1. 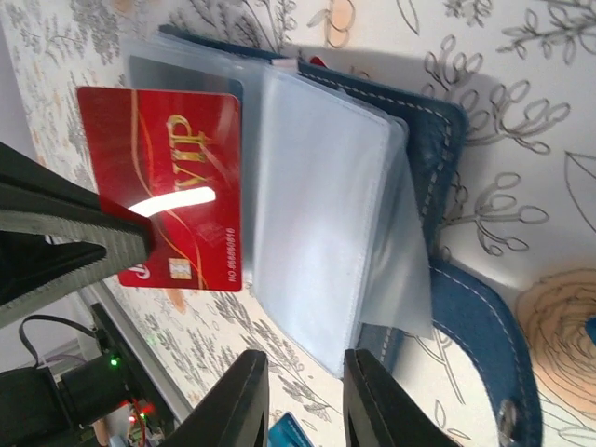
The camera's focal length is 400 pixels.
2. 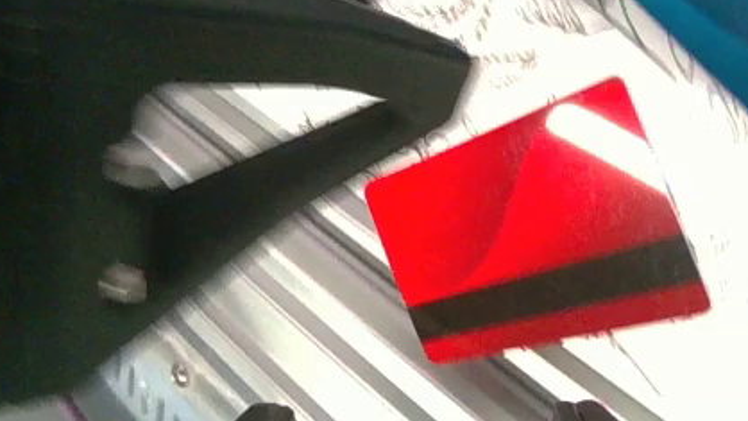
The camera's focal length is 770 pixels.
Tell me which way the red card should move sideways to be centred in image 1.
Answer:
right
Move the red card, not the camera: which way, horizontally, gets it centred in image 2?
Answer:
left
